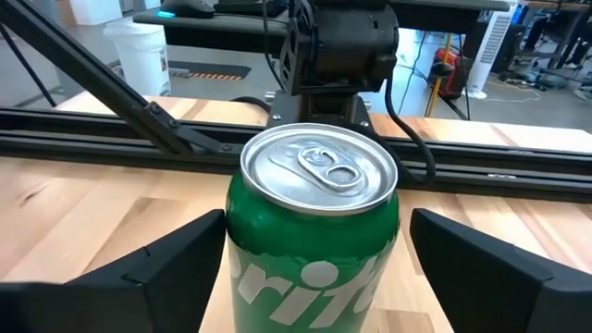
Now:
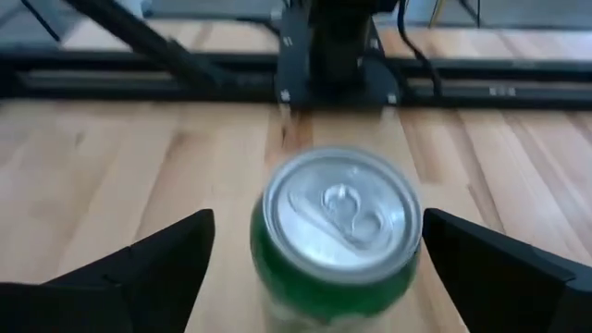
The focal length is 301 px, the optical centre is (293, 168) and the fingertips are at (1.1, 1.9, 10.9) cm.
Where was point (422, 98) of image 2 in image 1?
[415, 175]
